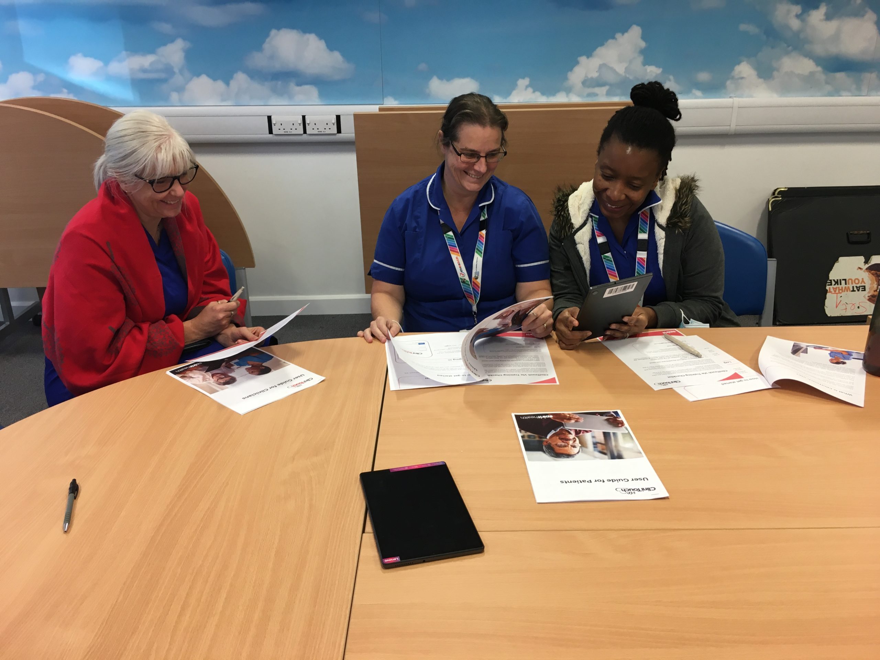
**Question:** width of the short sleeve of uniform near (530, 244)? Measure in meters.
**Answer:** 0.15

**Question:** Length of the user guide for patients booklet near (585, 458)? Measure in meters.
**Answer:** 0.27

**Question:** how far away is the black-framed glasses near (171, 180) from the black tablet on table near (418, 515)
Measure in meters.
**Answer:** 1.07

